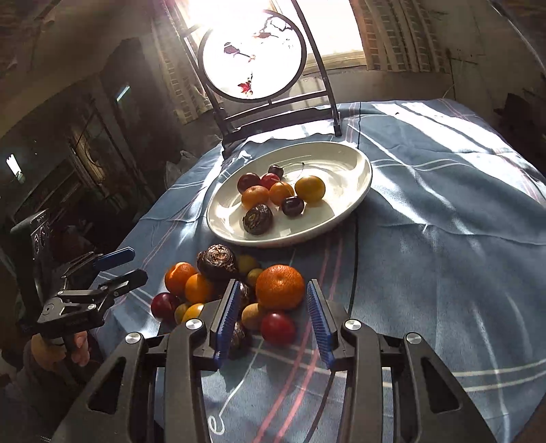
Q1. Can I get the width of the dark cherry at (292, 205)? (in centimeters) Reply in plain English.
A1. From the image, the width of the dark cherry at (292, 205) is estimated at 3.1cm.

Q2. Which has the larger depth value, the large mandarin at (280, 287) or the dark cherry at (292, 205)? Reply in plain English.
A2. Between the large mandarin at (280, 287) and the dark cherry at (292, 205), the greater distance from the camera belongs to the dark cherry.

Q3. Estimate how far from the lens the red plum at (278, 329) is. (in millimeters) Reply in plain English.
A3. The z-distance from the camera to the red plum at (278, 329) is 156mm.

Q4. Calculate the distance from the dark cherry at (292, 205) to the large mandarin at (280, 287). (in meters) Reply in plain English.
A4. The distance from the dark cherry at (292, 205) to the large mandarin at (280, 287) is 0.125m.

